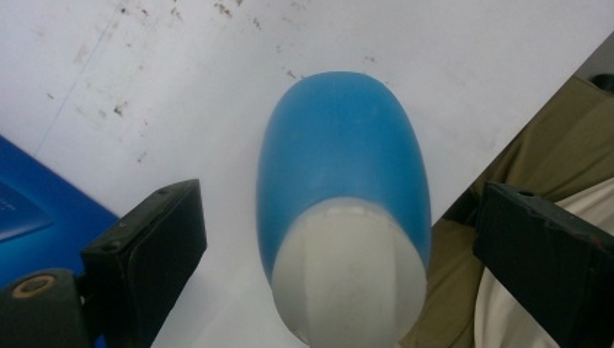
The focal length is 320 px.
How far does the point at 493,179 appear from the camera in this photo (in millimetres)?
367

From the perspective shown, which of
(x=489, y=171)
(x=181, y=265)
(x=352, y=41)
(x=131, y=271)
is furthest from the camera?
(x=489, y=171)

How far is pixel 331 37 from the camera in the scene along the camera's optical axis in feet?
0.756

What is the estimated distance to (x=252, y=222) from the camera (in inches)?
10.36

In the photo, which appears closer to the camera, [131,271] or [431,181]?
[131,271]

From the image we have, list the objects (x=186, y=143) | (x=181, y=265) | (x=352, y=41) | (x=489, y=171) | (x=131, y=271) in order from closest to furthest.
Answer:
(x=131, y=271), (x=181, y=265), (x=352, y=41), (x=186, y=143), (x=489, y=171)

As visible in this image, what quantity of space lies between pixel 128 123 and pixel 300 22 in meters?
0.158

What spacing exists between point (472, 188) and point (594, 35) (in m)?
0.225

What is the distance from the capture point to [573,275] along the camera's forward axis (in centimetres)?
6.4

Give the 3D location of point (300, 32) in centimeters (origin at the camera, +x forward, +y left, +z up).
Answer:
(23.1, 0.5, 10.4)

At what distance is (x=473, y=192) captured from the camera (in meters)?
0.417

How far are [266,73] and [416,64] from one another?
11.1 centimetres

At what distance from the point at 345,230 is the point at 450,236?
0.375 m

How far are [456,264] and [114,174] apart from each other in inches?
14.37

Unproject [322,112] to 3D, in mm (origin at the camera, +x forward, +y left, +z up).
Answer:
(87, -4, 17)

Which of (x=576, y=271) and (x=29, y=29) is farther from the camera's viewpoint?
(x=29, y=29)

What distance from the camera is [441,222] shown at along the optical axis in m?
0.414

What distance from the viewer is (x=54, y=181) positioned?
0.843ft

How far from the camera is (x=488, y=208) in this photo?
0.090 m

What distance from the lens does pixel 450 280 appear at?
1.171ft

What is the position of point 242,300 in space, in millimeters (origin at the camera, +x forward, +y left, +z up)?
(279, 57, -112)

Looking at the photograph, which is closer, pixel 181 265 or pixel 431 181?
pixel 181 265

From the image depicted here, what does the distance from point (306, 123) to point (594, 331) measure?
0.077 meters
